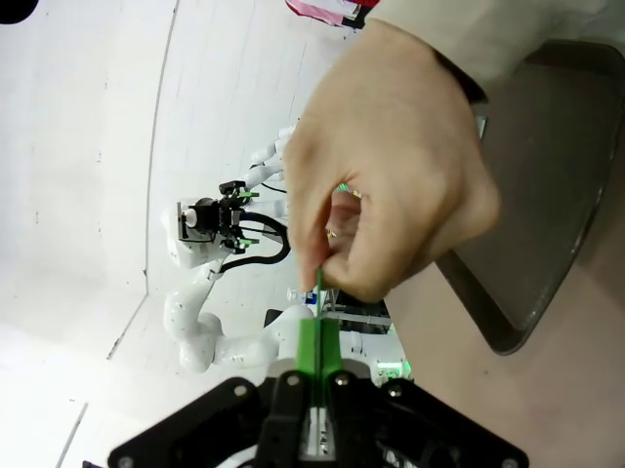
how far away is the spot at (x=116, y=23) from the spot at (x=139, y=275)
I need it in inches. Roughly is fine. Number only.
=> 110
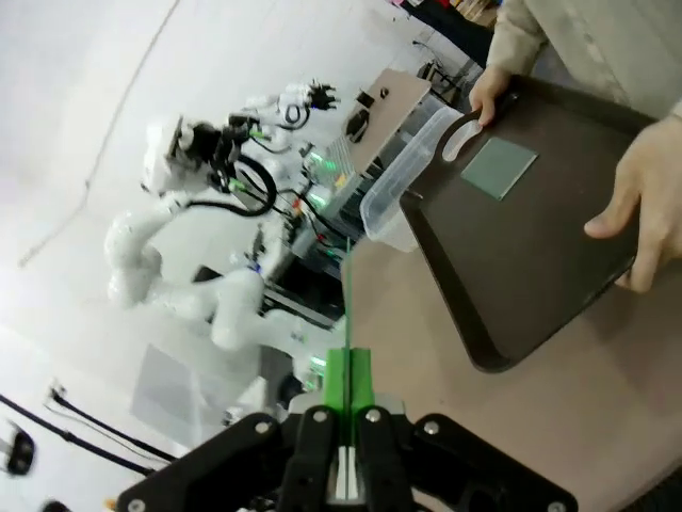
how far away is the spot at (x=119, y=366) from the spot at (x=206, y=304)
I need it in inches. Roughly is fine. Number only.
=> 87
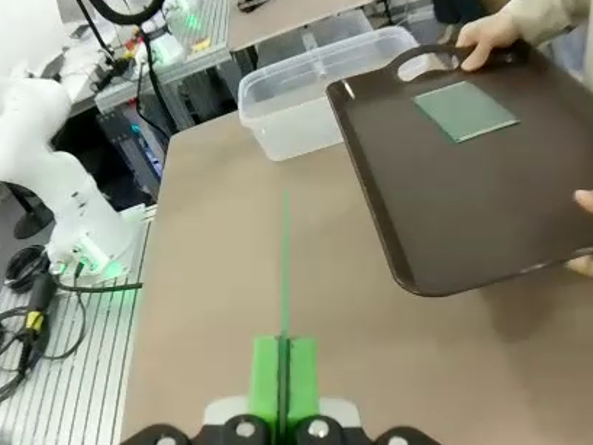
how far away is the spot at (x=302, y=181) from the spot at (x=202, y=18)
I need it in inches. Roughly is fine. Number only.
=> 70
